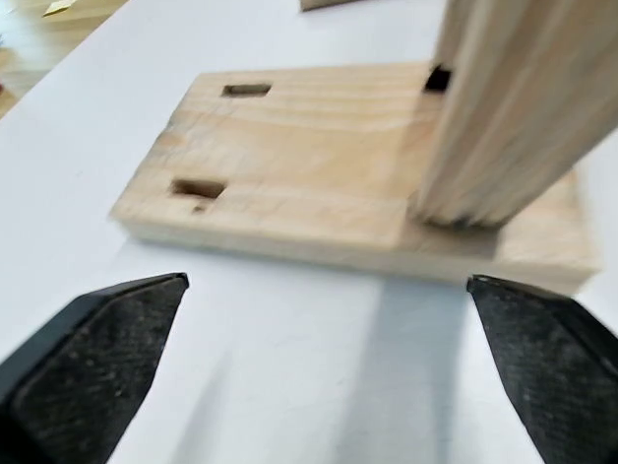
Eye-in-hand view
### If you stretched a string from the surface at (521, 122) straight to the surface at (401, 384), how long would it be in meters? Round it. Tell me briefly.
Roughly 0.10 m in a straight line.

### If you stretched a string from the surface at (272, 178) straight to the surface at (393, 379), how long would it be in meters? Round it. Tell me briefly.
Roughly 0.12 m in a straight line.

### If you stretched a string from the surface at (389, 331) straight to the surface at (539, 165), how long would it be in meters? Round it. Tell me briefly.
Roughly 0.09 m in a straight line.

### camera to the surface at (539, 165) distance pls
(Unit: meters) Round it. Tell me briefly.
Estimated at 0.08 m.

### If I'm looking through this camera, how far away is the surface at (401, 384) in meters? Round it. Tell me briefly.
Roughly 0.12 m from the viewpoint.

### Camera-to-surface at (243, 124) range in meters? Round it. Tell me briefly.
Its depth is about 0.20 m.

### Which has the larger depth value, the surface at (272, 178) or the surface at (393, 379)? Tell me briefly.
That would be the surface at (272, 178).

